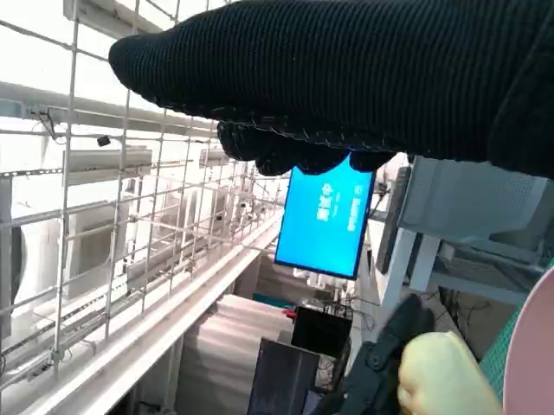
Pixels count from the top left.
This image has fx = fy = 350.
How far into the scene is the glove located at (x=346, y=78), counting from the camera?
The camera is 6.0 cm from the glove located at (x=346, y=78).
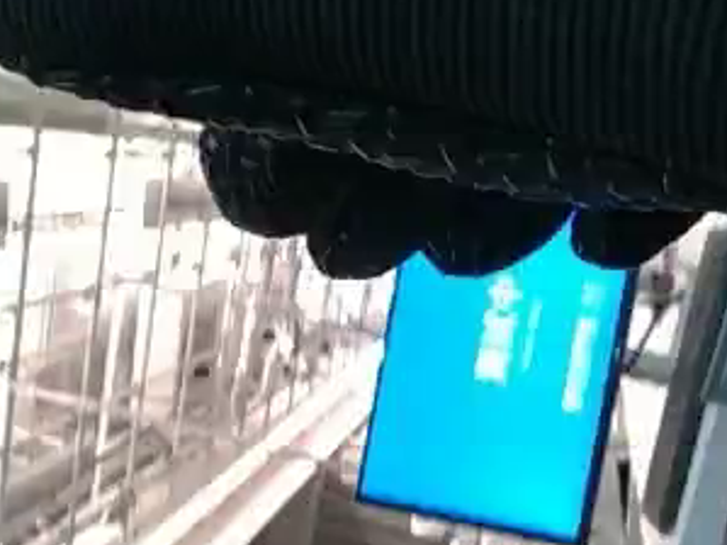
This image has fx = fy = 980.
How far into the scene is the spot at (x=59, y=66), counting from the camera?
The camera is 7.4 cm from the spot at (x=59, y=66).
